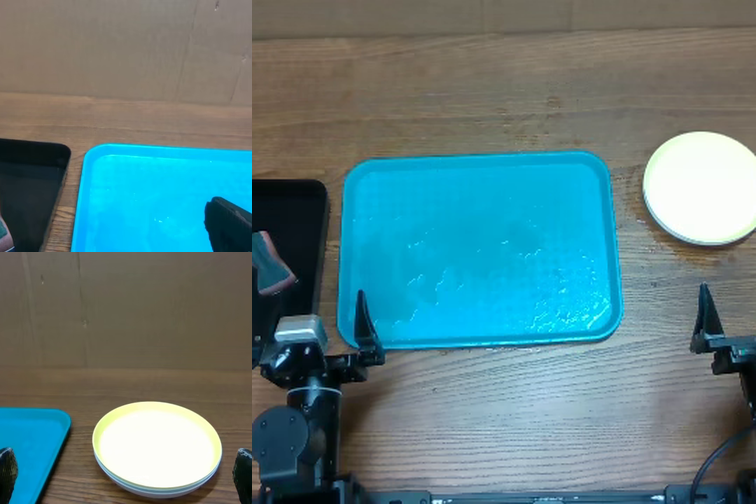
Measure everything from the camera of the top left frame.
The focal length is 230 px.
Q: What's the distance between the gripper's fingertips and the narrow black tray seen at (12, 154) in inches? Answer in JSON.
A: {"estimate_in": 11.9}
